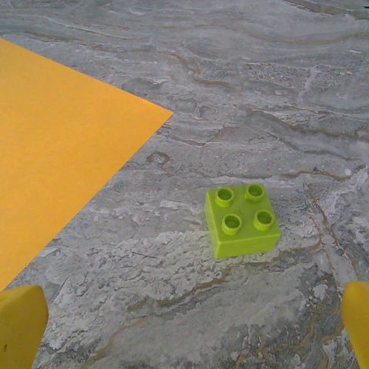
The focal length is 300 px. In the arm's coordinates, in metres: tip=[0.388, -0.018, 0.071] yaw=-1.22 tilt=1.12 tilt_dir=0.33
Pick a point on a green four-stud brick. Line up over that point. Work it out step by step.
Green four-stud brick: at (242, 222)
Spot straight below the gripper: (190, 337)
Offset right in the image ≈ 0.026 m
Offset up in the image ≈ 0.049 m
Image right, in the arm's axes = (cos(yaw), sin(yaw)) = (cos(-1.22), sin(-1.22)) = (0.344, -0.939)
Image up, in the arm's axes = (-sin(yaw), cos(yaw)) = (0.939, 0.344)
Move = offset right × image right + offset up × image up = 0.026 × (0.344, -0.939) + 0.049 × (0.939, 0.344) = (0.055, -0.008) m
Target = tip + move = (0.388, -0.018) + (0.055, -0.008) = (0.443, -0.026) m
Distance to move = √(0.055² + (-0.008)²) = 0.056 m
Lined up before the move (within 0.02 m)? 0.056 ≥ 0.02, so no
